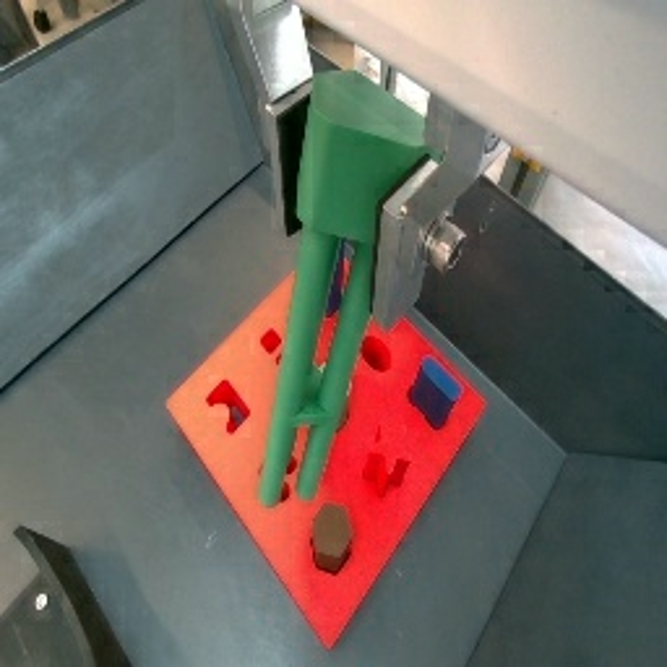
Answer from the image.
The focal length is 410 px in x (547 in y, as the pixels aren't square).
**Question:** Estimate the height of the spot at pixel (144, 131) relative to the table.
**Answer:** The spot at pixel (144, 131) is 76 mm above the table.

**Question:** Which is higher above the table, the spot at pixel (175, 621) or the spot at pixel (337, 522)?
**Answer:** Of the spot at pixel (175, 621) and the spot at pixel (337, 522), the spot at pixel (337, 522) is higher.

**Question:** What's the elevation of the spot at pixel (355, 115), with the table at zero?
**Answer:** The spot at pixel (355, 115) is 349 mm above the table.

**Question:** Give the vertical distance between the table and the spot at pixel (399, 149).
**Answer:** The spot at pixel (399, 149) is 348 mm above the table.

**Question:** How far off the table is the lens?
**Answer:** The camera is 426 mm above the table.

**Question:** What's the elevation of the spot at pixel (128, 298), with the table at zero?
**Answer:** The spot at pixel (128, 298) is 0 mm above the table.

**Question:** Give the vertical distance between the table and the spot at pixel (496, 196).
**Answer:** The spot at pixel (496, 196) is 139 mm above the table.

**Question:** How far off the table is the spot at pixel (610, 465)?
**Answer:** Measured up from the table, the spot at pixel (610, 465) is at 36 mm.

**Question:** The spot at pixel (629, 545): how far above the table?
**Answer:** Relative to the table, the height of the spot at pixel (629, 545) is 64 mm.

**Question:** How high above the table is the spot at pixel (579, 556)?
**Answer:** The spot at pixel (579, 556) is 41 mm above the table.

